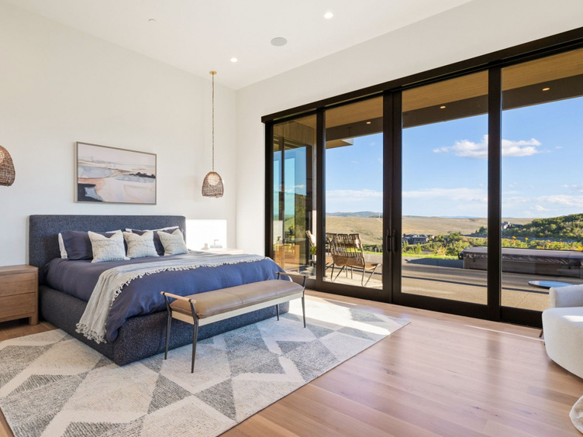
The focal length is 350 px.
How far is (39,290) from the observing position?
11.4ft

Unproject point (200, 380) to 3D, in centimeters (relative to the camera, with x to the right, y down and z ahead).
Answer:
(-62, 108, 227)

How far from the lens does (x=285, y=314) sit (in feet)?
13.1

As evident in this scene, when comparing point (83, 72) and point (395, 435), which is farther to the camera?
point (83, 72)

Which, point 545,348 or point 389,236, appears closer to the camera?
point 545,348

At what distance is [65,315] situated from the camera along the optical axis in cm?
302

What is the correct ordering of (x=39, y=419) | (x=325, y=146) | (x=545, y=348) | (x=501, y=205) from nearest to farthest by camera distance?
(x=39, y=419) → (x=545, y=348) → (x=501, y=205) → (x=325, y=146)

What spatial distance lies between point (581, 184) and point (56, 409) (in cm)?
465

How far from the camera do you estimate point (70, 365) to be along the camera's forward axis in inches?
94.8

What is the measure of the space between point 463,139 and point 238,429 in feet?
12.6

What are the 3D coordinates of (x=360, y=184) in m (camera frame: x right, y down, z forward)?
(0.93, -0.48, 4.89)

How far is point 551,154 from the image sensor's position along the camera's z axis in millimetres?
3748

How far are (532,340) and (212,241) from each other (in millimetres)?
4348

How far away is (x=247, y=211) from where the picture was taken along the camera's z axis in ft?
20.3

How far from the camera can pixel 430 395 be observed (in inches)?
87.5

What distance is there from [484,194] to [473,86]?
1.23 m

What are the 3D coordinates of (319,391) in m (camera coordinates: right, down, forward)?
(0.17, 1.09, 2.22)

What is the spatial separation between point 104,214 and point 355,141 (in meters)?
3.57

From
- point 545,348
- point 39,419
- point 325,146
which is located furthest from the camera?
point 325,146

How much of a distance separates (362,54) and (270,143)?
1.93 m

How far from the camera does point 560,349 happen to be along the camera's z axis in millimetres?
2641

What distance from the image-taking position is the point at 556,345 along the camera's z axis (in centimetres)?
269
